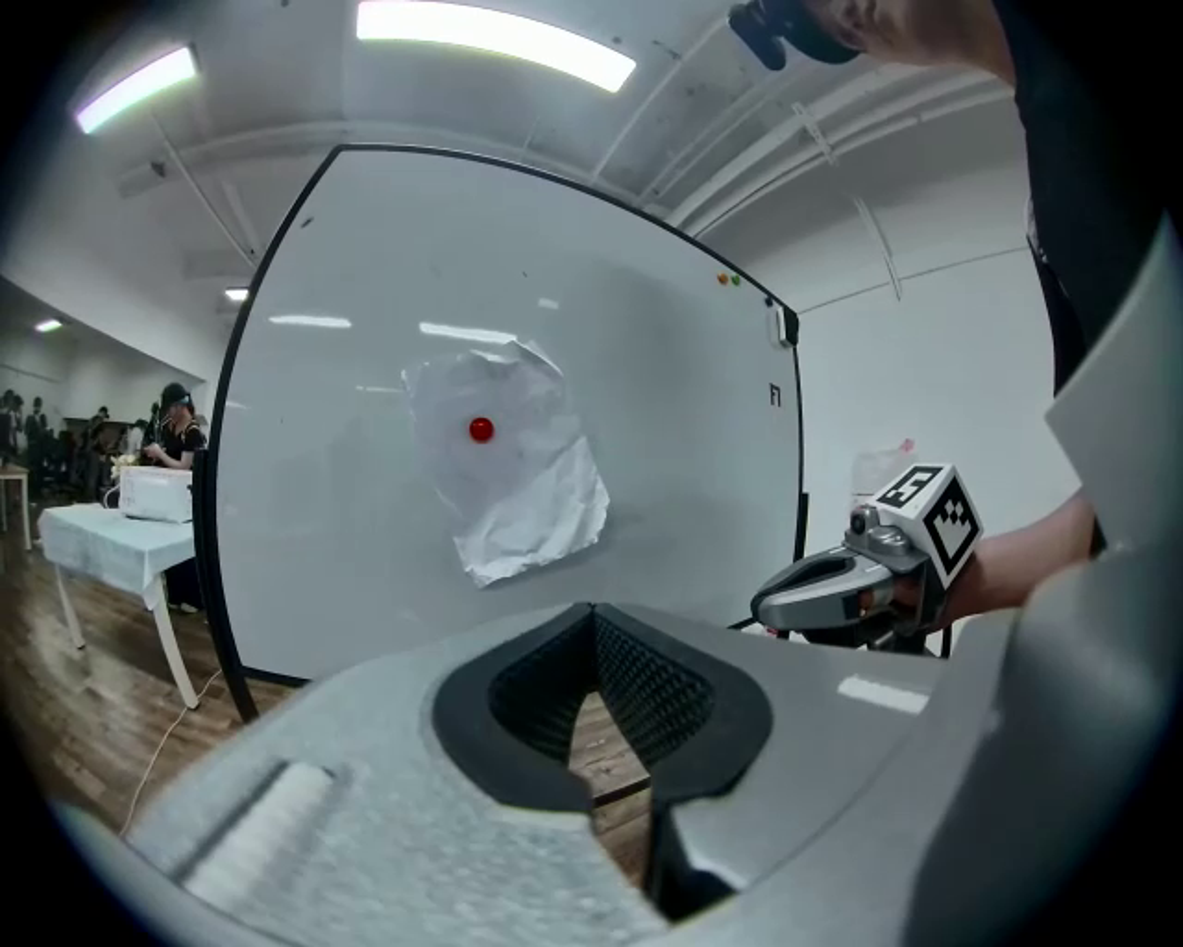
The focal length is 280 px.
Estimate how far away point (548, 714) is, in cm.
6.7
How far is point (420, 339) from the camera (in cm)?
31.7
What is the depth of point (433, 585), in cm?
32.3
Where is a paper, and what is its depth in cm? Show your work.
Position in the image: (527, 489)
Edges: (430, 483), (582, 424)
Size in pixels = sqrt((582 - 430)^2 + (483 - 424)^2) = 163 px
Physical size ≈ 21.5 cm
Distance = focal length * physical size / size in pixels = 280 * 21.5 / 163 = 36.9 cm
